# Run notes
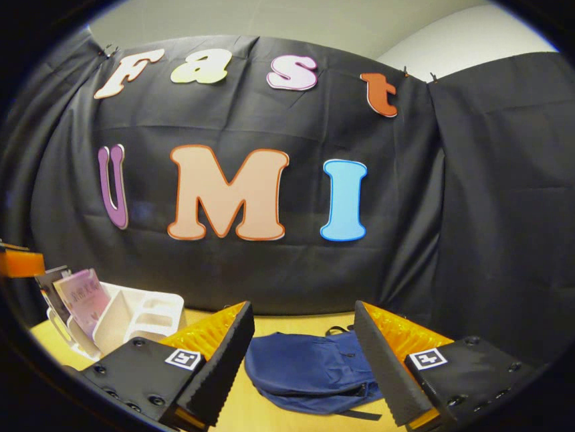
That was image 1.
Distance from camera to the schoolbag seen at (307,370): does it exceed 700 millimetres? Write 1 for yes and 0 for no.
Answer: 0
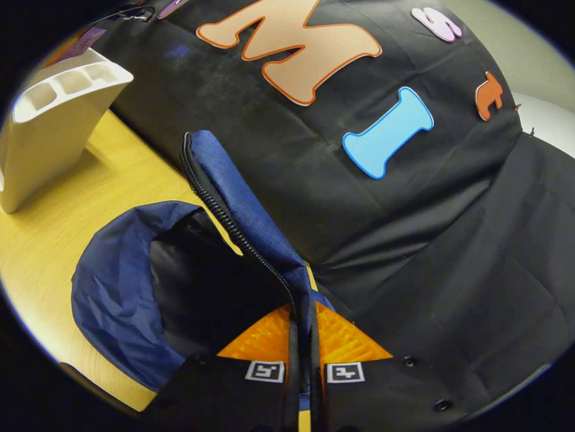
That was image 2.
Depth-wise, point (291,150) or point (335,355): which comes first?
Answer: point (335,355)
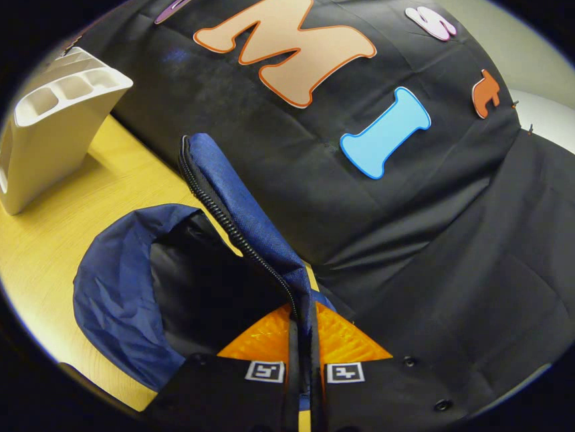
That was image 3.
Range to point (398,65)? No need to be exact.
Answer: 375 millimetres
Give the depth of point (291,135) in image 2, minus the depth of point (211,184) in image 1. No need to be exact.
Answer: -102 millimetres
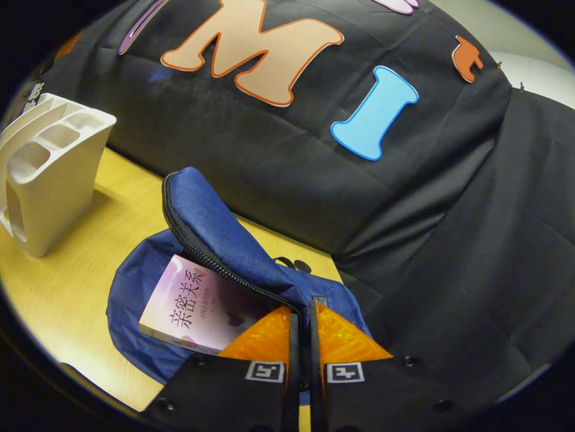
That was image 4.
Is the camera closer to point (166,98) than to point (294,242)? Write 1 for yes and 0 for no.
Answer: 1
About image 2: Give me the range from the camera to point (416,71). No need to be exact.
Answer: 378 millimetres
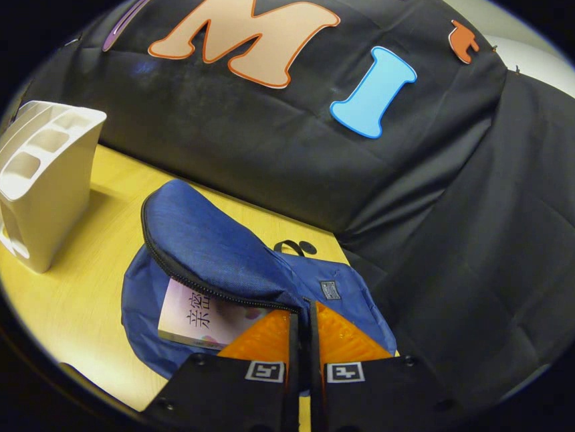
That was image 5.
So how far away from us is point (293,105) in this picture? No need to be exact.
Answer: 437 millimetres
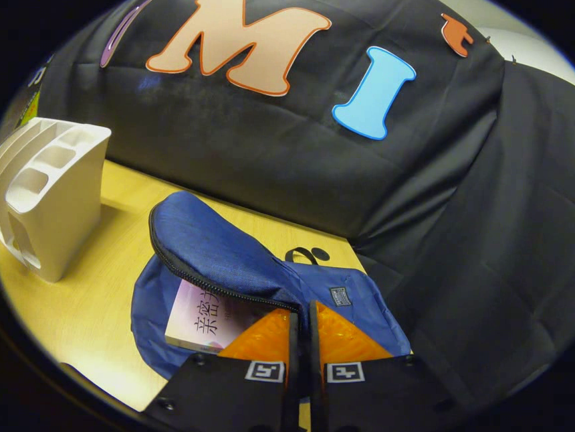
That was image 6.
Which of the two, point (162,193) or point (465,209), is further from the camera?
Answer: point (465,209)
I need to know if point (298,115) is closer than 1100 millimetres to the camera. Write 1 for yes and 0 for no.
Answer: 1
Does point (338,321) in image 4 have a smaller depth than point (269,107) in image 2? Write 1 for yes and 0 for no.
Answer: 1
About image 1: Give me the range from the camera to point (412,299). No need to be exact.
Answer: 765 millimetres
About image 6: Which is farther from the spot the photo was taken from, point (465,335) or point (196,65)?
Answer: point (465,335)
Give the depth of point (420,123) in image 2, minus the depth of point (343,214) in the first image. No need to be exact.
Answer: -225 millimetres
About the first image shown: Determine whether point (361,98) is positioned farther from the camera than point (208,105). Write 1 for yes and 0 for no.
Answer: 1
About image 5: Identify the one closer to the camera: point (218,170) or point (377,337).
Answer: point (377,337)
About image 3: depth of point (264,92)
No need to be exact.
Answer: 407 millimetres
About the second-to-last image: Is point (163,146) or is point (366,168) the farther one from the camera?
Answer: point (366,168)
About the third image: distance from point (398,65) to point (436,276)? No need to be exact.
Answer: 795 millimetres
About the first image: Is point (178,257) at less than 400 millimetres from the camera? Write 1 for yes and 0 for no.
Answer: 0
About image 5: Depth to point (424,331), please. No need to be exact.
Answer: 602 millimetres
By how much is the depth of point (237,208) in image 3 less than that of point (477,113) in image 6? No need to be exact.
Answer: 336 millimetres
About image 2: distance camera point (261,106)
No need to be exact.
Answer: 423 millimetres
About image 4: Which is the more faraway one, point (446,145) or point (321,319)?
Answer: point (446,145)
